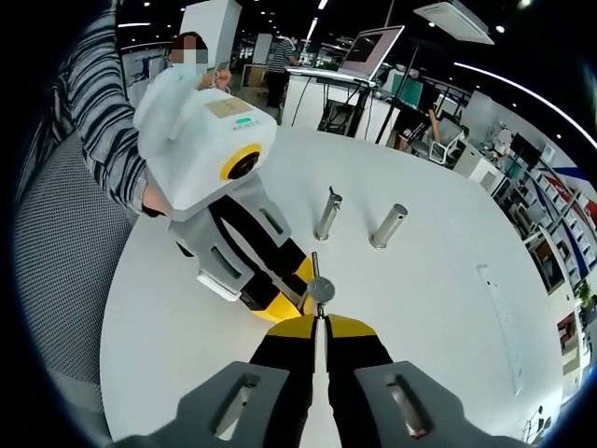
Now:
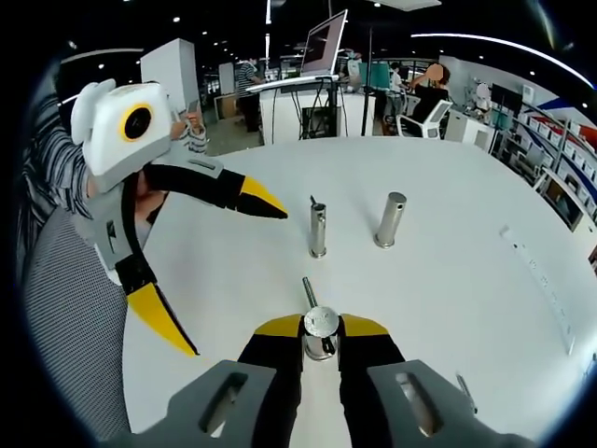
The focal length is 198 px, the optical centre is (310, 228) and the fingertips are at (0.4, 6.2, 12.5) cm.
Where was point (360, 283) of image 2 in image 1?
[351, 271]
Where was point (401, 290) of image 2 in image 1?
[383, 288]
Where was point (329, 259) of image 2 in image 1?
[329, 244]
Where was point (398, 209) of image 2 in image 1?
[398, 219]
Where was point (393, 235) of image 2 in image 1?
[386, 240]
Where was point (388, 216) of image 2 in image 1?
[387, 222]
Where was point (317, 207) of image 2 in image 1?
[335, 197]
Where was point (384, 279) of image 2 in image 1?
[371, 274]
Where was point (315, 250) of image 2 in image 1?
[320, 233]
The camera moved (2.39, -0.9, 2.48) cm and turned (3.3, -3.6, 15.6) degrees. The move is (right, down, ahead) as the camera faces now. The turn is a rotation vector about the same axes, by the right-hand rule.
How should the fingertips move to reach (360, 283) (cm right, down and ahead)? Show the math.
Match in image 1: (351, 271)
Lens distortion: small
Without the rotation = (351, 271) rotated by (-3.3, 3.6, -15.6) degrees = (377, 269)
Parallax in x = 377 - 360 = 17 px
Pixels from centre = 377 - 310 = 67 px
Depth = (focal length × move right - pixels from centre × move ahead) / parallax = (198 × 2.39 - 67 × 2.48) / 17 = (473.22 - 166.16) / 17 = 307.06 / 17 = 18.1 cm
Right of the camera ≈ 4.8 cm
Down from the camera ≈ 5.3 cm
Offset = (right, down, depth) - fingertips = (4.8, 5.3, 18.1) - (0.4, 6.2, 12.5) = (4.4, -0.9, 5.6) cm
Between the fingers? no
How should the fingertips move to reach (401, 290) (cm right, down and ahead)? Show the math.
Match in image 1: (383, 288)
Lens distortion: too large to triangulate
Depth by eye ≈ 17.6 cm
Right of the camera ≈ 9.1 cm
Down from the camera ≈ 6.2 cm
Offset = (right, down, depth) - fingertips = (9.1, 6.2, 17.6) - (0.4, 6.2, 12.5) = (8.7, 0.0, 5.1) cm
Between the fingers? no
